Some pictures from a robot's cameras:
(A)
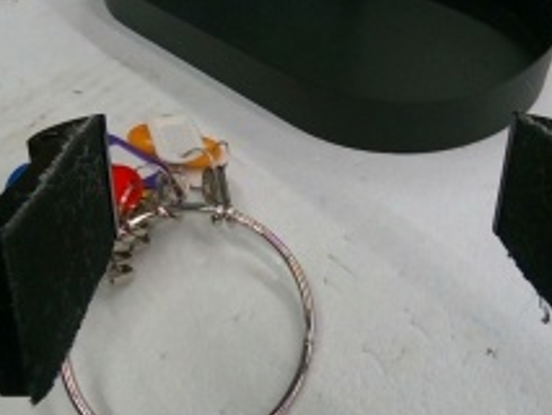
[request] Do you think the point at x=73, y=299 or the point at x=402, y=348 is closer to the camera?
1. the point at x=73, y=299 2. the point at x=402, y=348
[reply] 1
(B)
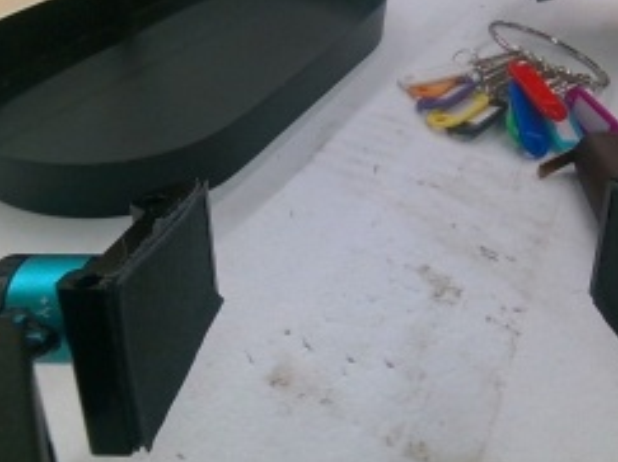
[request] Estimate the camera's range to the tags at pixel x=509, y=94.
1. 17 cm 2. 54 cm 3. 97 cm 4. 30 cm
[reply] 4
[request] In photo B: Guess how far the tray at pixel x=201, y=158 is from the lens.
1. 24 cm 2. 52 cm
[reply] 1
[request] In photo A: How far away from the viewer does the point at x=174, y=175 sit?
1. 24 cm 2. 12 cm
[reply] 1
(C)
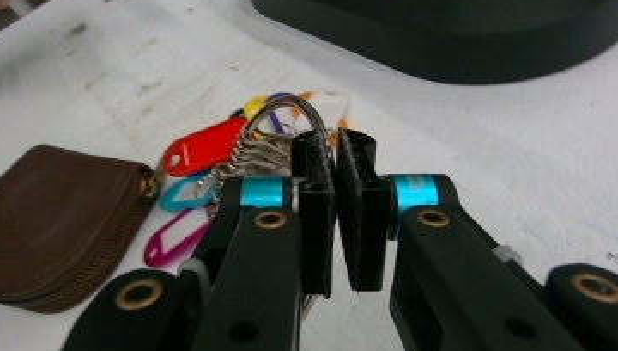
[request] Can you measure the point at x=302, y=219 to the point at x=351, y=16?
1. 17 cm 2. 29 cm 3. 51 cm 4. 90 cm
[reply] 1
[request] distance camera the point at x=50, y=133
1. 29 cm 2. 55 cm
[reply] 1
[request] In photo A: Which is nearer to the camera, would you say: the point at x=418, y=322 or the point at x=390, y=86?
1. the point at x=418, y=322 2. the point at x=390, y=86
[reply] 1
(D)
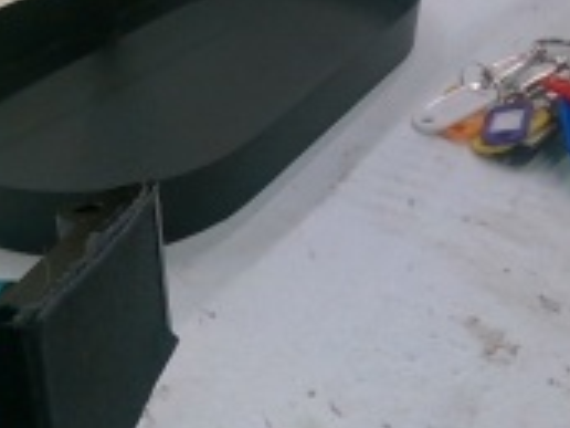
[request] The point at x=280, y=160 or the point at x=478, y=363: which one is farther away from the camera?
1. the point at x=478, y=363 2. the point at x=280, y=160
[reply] 2
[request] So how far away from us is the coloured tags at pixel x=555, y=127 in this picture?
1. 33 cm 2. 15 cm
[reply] 1
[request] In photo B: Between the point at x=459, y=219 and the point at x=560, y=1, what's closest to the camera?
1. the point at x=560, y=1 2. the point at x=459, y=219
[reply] 2
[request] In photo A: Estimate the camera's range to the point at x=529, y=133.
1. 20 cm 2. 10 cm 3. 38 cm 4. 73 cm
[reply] 2
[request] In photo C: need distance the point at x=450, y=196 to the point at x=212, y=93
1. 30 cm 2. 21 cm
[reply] 2
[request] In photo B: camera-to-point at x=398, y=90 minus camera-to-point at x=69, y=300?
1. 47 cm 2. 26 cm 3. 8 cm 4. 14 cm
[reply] 2
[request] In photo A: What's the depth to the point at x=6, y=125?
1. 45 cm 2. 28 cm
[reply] 2
